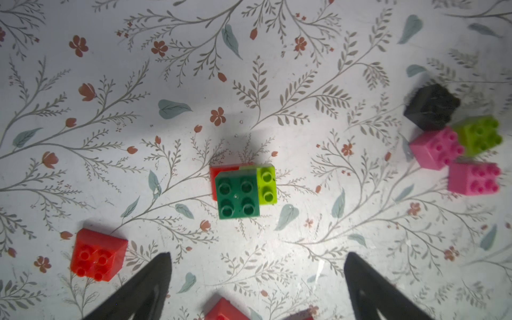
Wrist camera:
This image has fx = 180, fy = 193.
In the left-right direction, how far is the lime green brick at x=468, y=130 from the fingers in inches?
right 8.9
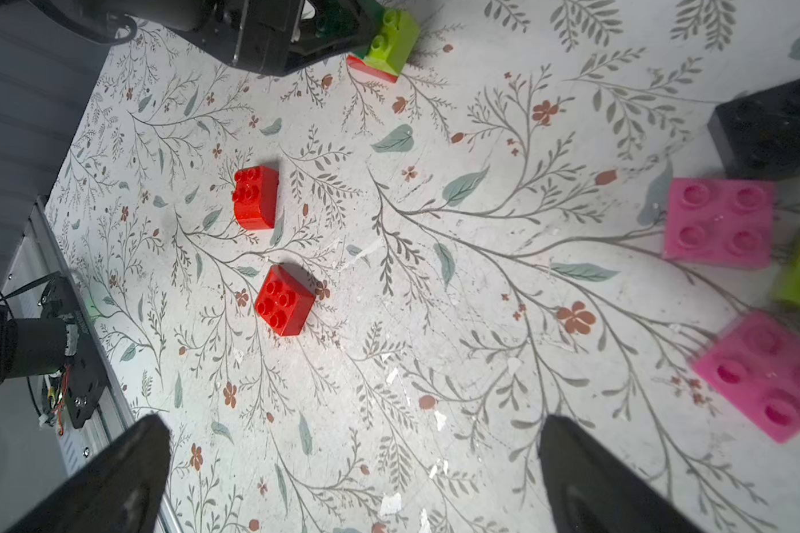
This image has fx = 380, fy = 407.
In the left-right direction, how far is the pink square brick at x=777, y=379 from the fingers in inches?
right 5.9
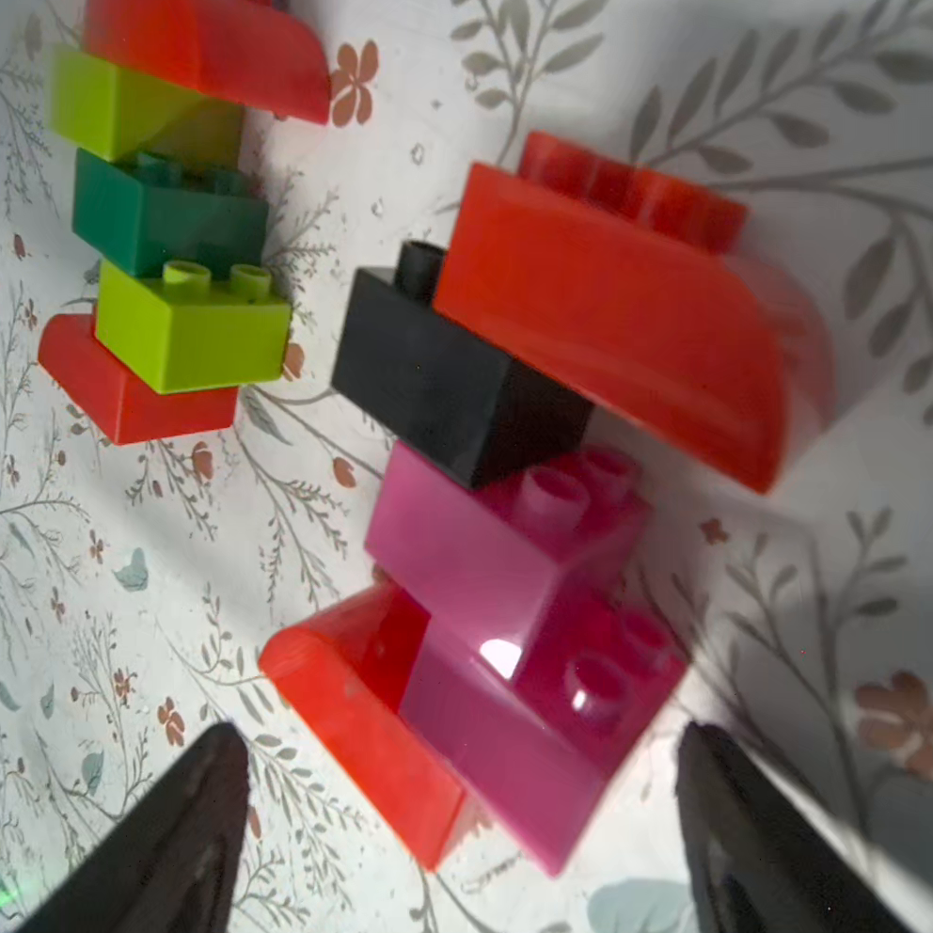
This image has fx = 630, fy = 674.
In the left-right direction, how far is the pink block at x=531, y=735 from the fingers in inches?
right 0.3
